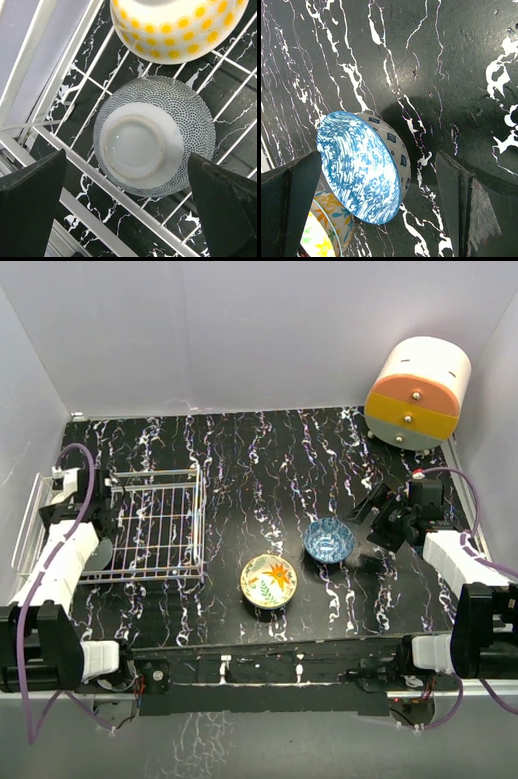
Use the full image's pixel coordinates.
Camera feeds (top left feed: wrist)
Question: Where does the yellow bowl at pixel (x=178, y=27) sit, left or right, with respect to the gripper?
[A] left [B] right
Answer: [B] right

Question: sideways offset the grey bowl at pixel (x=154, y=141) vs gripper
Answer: right 0.8 inches

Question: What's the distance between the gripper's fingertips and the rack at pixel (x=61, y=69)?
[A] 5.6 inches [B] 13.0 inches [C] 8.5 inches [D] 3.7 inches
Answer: [A] 5.6 inches

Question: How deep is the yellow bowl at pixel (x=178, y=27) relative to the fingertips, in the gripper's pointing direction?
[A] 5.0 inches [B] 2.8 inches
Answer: [B] 2.8 inches

